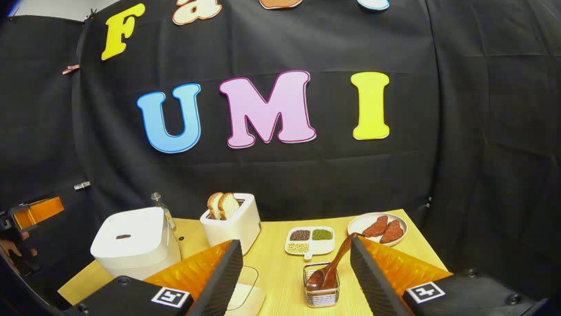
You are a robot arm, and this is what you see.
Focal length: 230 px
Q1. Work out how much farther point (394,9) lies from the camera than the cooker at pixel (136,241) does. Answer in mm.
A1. 232 millimetres

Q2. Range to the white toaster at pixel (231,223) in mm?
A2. 604 millimetres

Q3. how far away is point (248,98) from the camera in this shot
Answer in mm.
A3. 850 millimetres

